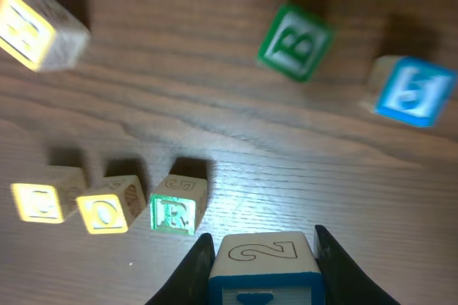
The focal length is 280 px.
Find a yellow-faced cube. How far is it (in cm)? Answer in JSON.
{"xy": [111, 203], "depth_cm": 18.1}
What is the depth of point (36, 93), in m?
0.191
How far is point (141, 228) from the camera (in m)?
0.223
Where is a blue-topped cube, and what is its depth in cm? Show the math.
Pixel: (411, 84)
Edges: (399, 120), (419, 60)
Apparent size = √((419 − 399)² + (120 − 60)²) = 63 px
Real size ≈ 3.1 cm
Distance from the camera = focal length × real size / apparent size = 280 × 3.1 / 63 = 13.8 cm
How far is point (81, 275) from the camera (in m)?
0.247
